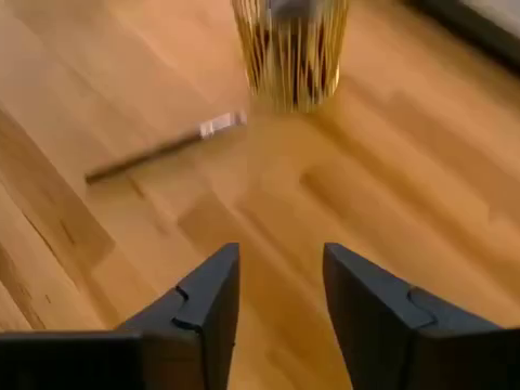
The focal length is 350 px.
How far forward along the tool axis does the cup seen at x=290, y=49 sit relative to the gripper's fingertips? about 15.7 cm
Could you tell me how far to the left or right the brush seen at x=166, y=146 is from the fingers? left by 8.2 cm
remaining gripper advance to the brush seen at x=166, y=146? about 19.1 cm
Looking at the gripper, is the cup seen at x=290, y=49 off to its left or its right? right
